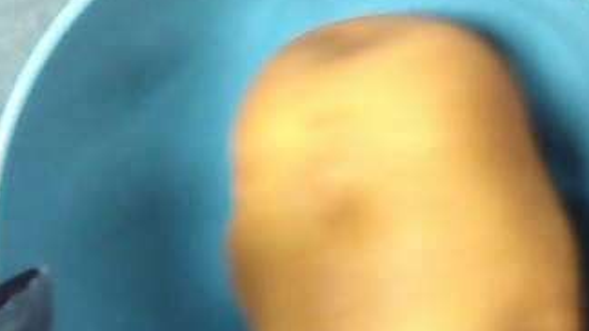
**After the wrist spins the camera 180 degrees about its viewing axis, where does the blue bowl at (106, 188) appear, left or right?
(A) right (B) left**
A

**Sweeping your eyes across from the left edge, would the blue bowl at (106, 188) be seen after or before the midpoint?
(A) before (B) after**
A

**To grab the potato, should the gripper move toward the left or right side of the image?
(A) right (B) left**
A

